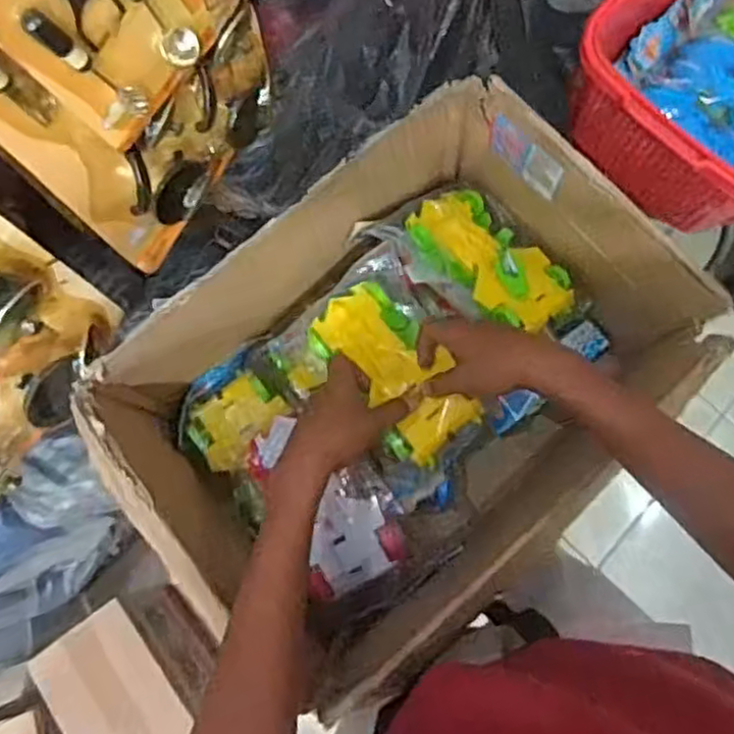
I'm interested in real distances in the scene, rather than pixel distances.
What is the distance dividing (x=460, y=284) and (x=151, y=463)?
329mm

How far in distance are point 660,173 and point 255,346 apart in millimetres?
502

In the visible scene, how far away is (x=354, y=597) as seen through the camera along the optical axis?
2.247 feet

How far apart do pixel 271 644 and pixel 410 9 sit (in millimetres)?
921

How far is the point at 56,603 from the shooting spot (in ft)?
3.837

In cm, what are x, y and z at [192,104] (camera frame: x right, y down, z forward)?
(-18.1, -27.5, 71.2)

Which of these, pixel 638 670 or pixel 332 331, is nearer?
pixel 638 670

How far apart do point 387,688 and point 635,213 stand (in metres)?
0.395

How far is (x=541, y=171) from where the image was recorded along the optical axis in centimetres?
60.8

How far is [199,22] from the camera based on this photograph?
0.595m

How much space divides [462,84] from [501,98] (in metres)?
0.036

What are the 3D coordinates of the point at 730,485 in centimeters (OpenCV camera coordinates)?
(21.8, 6.8, 43.5)

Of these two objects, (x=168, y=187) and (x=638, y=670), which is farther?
(x=168, y=187)

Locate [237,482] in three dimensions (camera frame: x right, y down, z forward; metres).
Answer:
(-0.125, 0.106, 0.723)

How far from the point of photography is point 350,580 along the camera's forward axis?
0.683 m

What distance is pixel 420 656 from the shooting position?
516 millimetres

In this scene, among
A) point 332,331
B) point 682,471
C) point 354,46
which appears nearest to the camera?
point 682,471

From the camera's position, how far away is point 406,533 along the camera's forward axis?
70.0cm

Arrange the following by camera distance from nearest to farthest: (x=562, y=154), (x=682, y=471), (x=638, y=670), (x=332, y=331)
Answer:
(x=638, y=670) < (x=682, y=471) < (x=562, y=154) < (x=332, y=331)

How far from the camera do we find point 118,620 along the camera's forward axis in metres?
1.118

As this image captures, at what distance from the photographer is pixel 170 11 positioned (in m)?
0.563

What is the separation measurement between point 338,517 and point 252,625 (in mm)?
226
